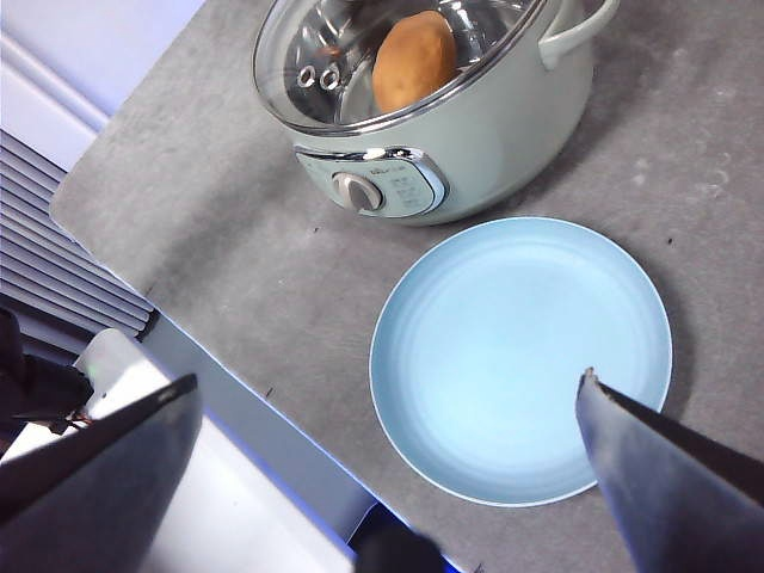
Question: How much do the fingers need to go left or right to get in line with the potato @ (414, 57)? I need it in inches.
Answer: right by 0.7

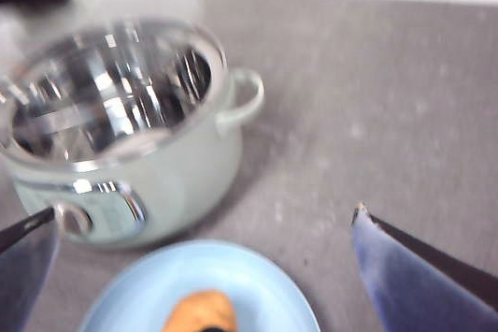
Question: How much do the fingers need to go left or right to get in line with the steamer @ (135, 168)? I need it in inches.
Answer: left by 2.3

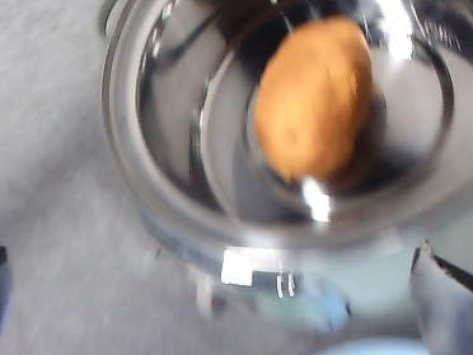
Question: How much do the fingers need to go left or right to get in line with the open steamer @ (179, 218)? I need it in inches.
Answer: left by 0.6

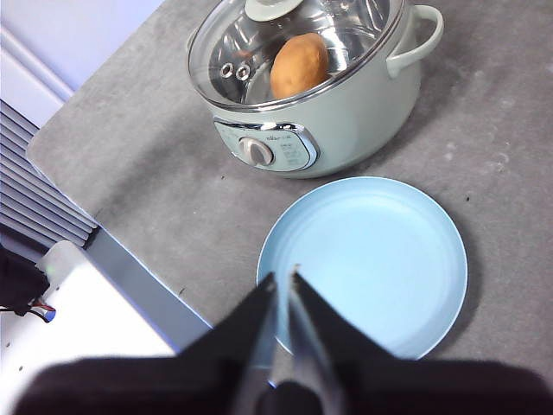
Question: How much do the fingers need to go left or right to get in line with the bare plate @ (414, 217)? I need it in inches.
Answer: right by 5.2

